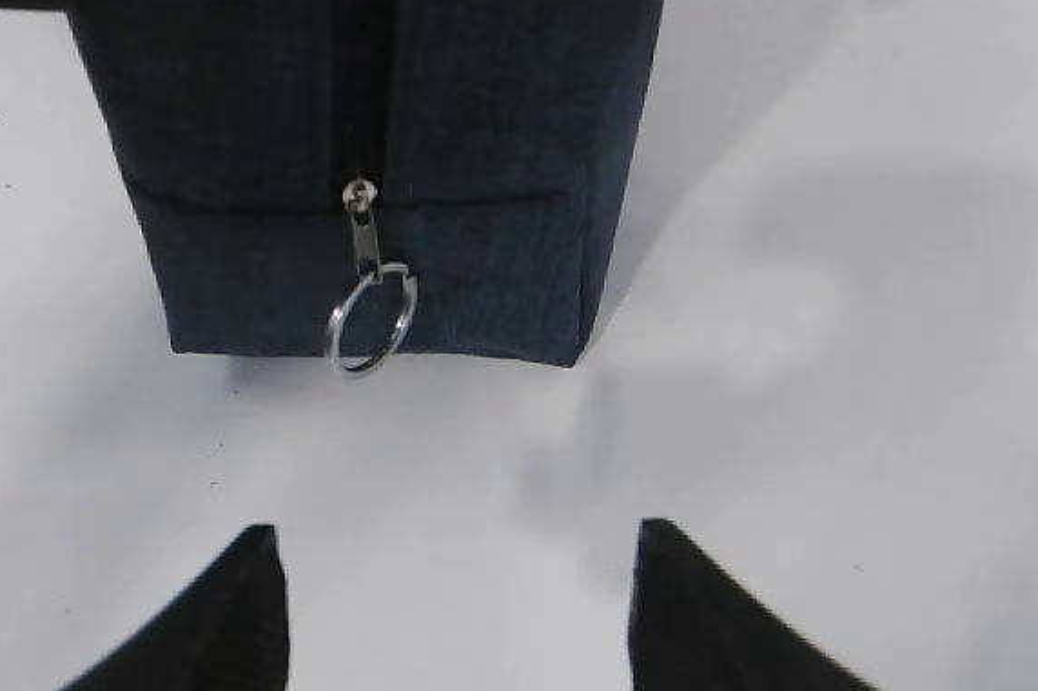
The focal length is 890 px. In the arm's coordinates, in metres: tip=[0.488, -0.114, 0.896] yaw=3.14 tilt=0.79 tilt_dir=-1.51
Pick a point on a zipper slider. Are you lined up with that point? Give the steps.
Zipper slider: at (358, 193)
Going straight down, the gripper lands at: (477, 656)
Gap right in the picture ≈ -0.021 m
Gap up in the picture ≈ 0.090 m
Picture right, in the arm's axes = (cos(yaw), sin(yaw)) = (cos(3.14), sin(3.14)) = (-1.000, 0.002)
Picture up, in the arm's axes = (-sin(yaw), cos(yaw)) = (-0.002, -1.000)
Move = gap right · picture right + gap up · picture up = -0.021 · (-1.000, 0.002) + 0.090 · (-0.002, -1.000) = (0.021, -0.090) m
Goal = tip + move = (0.488, -0.114) + (0.021, -0.090) = (0.509, -0.204) m
Length of the move = √(0.021² + (-0.090)²) = 0.092 m
Lined up (within 0.02 m)? 0.092 ≥ 0.02, so no
